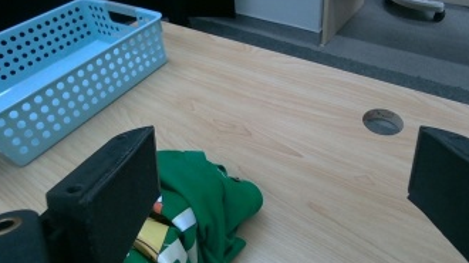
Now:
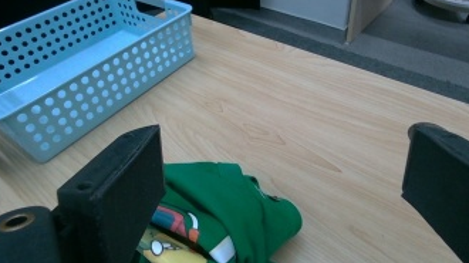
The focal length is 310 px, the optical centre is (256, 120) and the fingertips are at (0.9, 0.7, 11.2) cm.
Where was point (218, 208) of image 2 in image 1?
[181, 185]
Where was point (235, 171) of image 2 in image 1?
[199, 157]
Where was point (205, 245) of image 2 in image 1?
[167, 214]
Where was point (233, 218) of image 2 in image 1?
[194, 192]
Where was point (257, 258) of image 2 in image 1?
[218, 227]
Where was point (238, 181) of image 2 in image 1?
[201, 164]
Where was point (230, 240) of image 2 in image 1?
[191, 211]
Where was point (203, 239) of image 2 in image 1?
[166, 210]
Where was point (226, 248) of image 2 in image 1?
[187, 217]
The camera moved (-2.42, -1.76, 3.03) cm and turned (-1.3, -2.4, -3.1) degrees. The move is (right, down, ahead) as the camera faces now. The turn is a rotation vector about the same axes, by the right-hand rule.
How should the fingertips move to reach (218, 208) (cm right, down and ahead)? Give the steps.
Same point in image 1: (181, 185)
Lens distortion: small
Without the rotation = (181, 185) rotated by (1.3, 2.4, 3.1) degrees = (192, 173)
Parallax in y = 173 - 208 = -35 px
Pixels from centre = 173 - 120 = 53 px
Depth = (focal length * move down - pixels from centre * move ahead) / parallax = (310 * (-1.76) - 53 * 3.03) / (-35) = (-545.6 - 160.59) / (-35) = -706.19 / (-35) = 20.2 cm
Right of the camera = (x - centre x) * depth / focal length = (218 - 256) * 20.2 / 310 = -2.5 cm
Down from the camera = (y - centre y) * depth / focal length = (208 - 120) * 20.2 / 310 = 5.7 cm
Offset = (right, down, depth) - fingertips = (-2.5, 5.7, 20.2) - (0.9, 0.7, 11.2) = (-3.4, 5.0, 9.0) cm
Would the fingertips close on that exact spot? no
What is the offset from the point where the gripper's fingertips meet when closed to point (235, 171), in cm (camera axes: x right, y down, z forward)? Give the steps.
Same point in image 1: (199, 157)
Lens distortion: small
Without the rotation = (199, 157) rotated by (1.3, 2.4, 3.1) degrees = (211, 147)
Parallax in x = 211 - 235 = -24 px
Pixels from centre = 211 - 256 = -45 px
Depth = (focal length * move right - pixels from centre * move ahead) / parallax = (310 * (-2.42) - (-45) * 3.03) / (-24) = (-750.2 - (-136.35)) / (-24) = -613.85 / (-24) = 25.6 cm
Right of the camera = (x - centre x) * depth / focal length = (235 - 256) * 25.6 / 310 = -1.7 cm
Down from the camera = (y - centre y) * depth / focal length = (171 - 120) * 25.6 / 310 = 4.2 cm
Offset = (right, down, depth) - fingertips = (-1.7, 4.2, 25.6) - (0.9, 0.7, 11.2) = (-2.6, 3.5, 14.4) cm
Would the fingertips close on that exact spot? no
